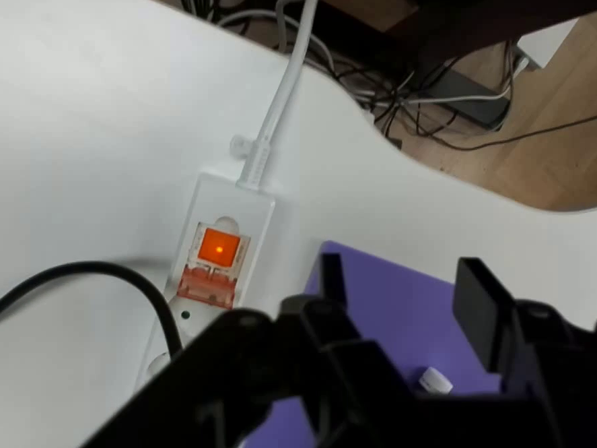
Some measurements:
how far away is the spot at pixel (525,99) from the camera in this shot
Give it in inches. 44.6
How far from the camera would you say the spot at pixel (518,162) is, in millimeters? 1156
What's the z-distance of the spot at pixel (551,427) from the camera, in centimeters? 7.9
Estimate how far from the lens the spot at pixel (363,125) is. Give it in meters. 0.333
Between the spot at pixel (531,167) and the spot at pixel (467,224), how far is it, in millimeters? 924
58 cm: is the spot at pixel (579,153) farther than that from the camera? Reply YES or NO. YES
